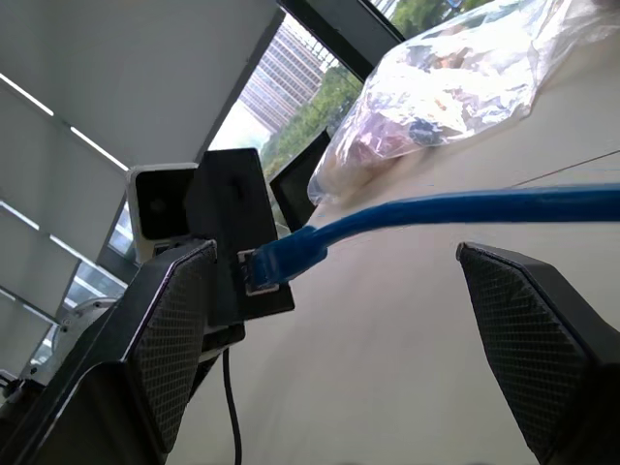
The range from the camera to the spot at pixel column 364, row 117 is 49.4 centimeters.
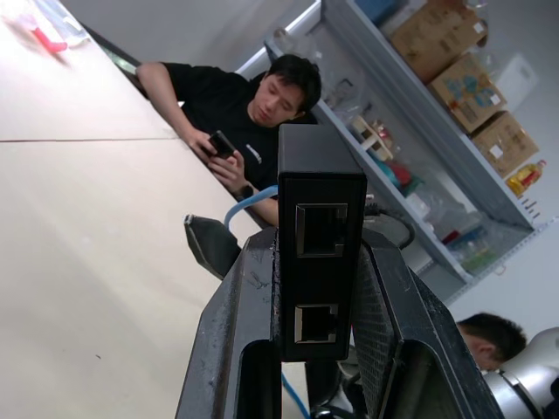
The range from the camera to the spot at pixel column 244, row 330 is 6.1 centimeters.
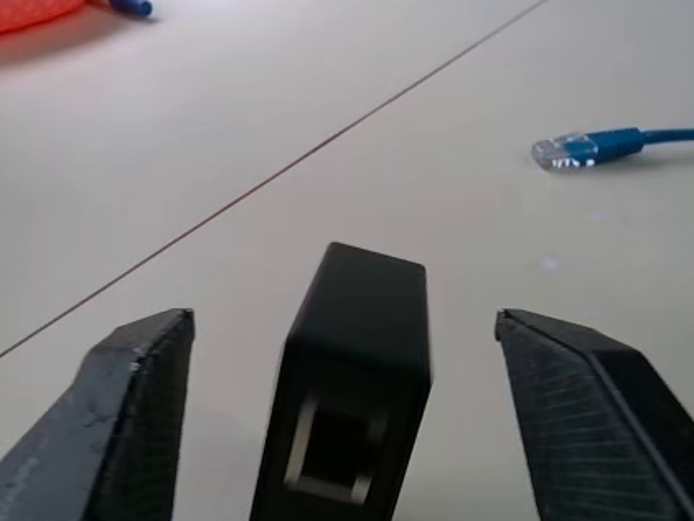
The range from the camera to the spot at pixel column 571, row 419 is 8.0 centimeters.
